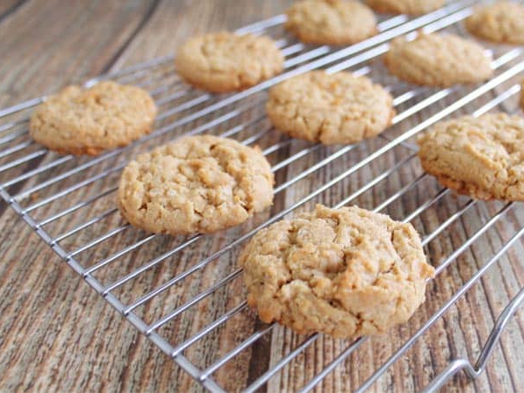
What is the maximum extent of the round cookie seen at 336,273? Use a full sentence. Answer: The overall length of the round cookie seen at 336,273 works out to 63 mm.
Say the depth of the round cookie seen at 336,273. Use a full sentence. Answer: Seen from the camera, the round cookie seen at 336,273 lies at a depth of 305 mm.
